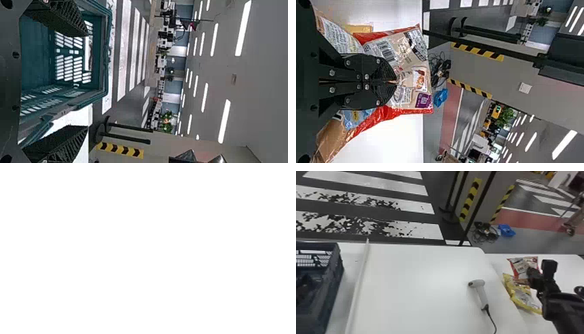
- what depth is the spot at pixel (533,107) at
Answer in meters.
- The spot at pixel (533,107) has a depth from the camera of 2.0 m.
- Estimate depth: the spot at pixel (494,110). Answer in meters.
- The spot at pixel (494,110) lies at roughly 9.7 m from the camera.
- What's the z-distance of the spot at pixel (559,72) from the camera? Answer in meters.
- Looking through the camera, the spot at pixel (559,72) is about 1.1 m away.
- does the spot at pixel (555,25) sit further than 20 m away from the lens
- No
